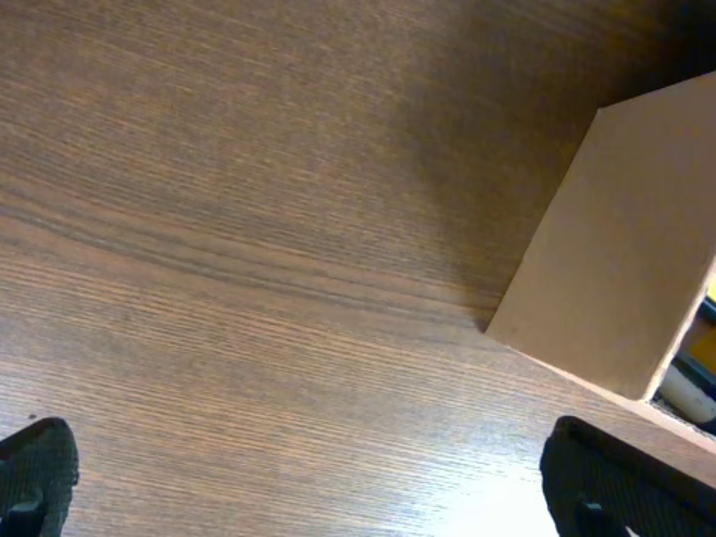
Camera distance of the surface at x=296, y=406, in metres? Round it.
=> 0.24 metres
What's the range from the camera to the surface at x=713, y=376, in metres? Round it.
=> 0.27 metres
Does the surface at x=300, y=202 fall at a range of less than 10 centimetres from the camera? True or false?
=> false
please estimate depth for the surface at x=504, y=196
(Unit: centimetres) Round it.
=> 26 centimetres
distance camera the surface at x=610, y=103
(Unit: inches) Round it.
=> 10 inches
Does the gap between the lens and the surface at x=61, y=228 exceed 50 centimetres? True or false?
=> false
